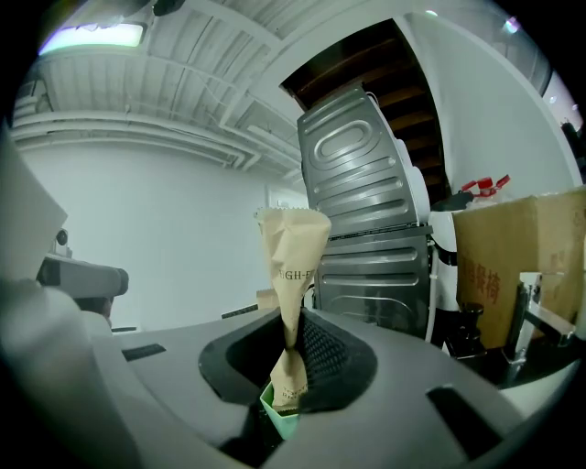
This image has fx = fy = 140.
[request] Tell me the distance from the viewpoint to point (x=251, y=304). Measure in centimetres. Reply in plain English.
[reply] The estimated depth of point (x=251, y=304) from the camera is 197.5 centimetres.
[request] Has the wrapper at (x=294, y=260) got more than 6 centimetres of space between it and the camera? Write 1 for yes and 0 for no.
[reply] 1
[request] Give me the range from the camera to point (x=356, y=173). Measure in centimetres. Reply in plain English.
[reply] In this image, the depth of point (x=356, y=173) is roughly 54.4 centimetres.
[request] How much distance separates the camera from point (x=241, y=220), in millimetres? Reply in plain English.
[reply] From where the picture was taken, point (x=241, y=220) is about 1974 millimetres away.
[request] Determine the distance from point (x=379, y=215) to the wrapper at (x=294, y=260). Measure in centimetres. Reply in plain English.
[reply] Taking depth into account, point (x=379, y=215) and the wrapper at (x=294, y=260) are 53.4 centimetres apart.
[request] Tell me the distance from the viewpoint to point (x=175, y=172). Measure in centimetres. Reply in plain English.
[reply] From where the picture was taken, point (x=175, y=172) is about 133.4 centimetres away.
